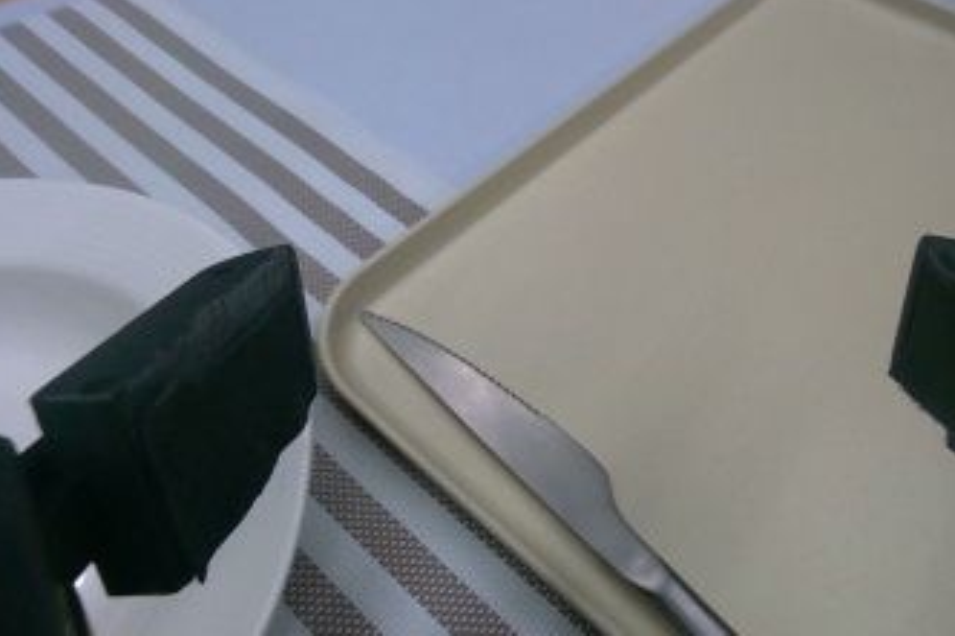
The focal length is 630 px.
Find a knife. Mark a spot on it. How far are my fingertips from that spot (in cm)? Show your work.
Where the fingertips would meet: pixel (614, 302), depth ~ 11.2 cm
Knife: pixel (524, 441), depth ~ 19.6 cm
Forward = object depth - fingertip depth = 19.6 - 11.2 = 8.4 cm
Right of the fingertips ~ -2.0 cm
Down from the fingertips ~ 4.5 cm
Total distance = sqrt(forward**2 + right**2 + down**2) = sqrt(8.4**2 + (-2.0)**2 + 4.5**2) = 9.7 cm
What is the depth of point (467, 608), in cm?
16.8
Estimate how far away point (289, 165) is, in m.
0.26
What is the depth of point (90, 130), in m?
0.27
